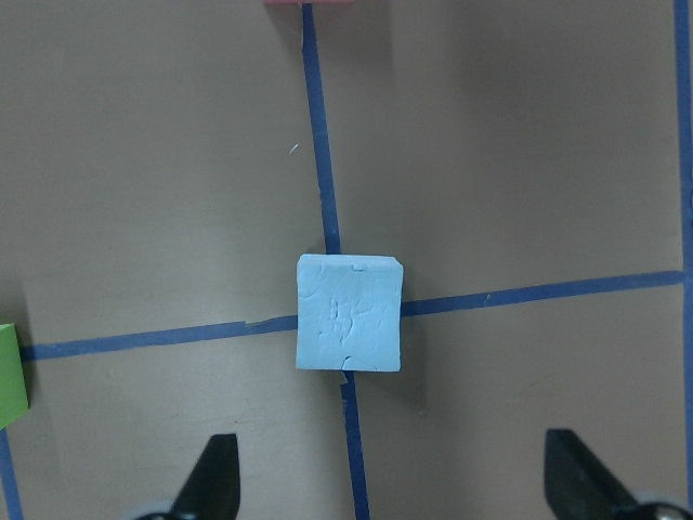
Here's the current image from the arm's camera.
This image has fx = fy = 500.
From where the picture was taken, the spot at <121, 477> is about 35 cm away.
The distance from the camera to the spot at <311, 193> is 33 cm.
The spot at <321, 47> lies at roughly 32 cm from the camera.
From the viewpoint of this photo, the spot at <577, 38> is 32 cm away.
